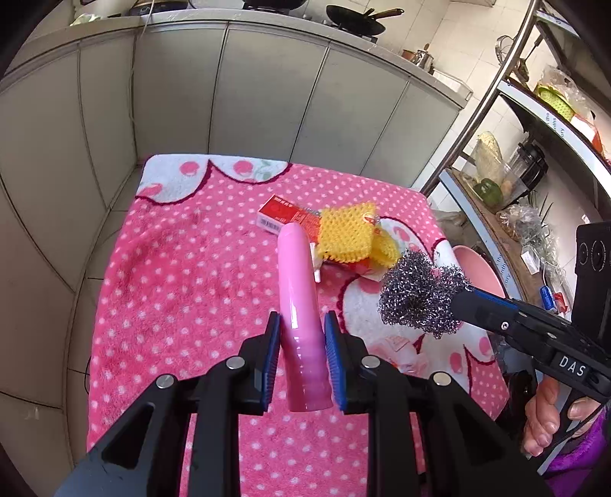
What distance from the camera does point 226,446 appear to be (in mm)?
43

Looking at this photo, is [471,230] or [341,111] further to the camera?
[341,111]

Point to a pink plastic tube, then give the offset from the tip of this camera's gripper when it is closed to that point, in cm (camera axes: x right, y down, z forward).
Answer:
(298,290), offset (-0.3, -1.9, -0.6)

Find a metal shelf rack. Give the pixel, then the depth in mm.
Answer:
(492, 213), 541 mm

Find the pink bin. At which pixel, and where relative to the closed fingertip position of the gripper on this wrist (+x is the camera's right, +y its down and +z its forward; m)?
[477, 271], offset (0.452, -0.005, 0.364)

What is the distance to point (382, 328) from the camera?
25.1 cm

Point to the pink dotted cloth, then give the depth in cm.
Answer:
[183, 275], 21.4 cm

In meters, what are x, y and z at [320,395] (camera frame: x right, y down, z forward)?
(0.008, 0.064, 0.099)

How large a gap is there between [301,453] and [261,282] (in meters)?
0.171

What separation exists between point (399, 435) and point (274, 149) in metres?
1.125

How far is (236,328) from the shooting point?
20.3 cm

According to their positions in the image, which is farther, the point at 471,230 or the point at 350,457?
the point at 471,230

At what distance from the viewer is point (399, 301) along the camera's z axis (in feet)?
0.464

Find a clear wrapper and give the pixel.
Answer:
(397, 351)

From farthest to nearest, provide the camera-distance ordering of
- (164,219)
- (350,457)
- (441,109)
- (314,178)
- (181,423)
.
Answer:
(441,109), (314,178), (164,219), (350,457), (181,423)

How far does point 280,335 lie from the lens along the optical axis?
11.2 centimetres

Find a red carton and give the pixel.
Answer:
(282, 218)

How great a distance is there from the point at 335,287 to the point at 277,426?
0.160m

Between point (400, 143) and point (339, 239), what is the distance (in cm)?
110.7

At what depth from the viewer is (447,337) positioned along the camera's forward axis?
267 millimetres

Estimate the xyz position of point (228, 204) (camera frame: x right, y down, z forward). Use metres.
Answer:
(-0.096, -0.071, 0.286)

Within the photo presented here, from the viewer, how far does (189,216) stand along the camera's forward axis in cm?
25.1

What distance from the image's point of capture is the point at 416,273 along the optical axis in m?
0.147
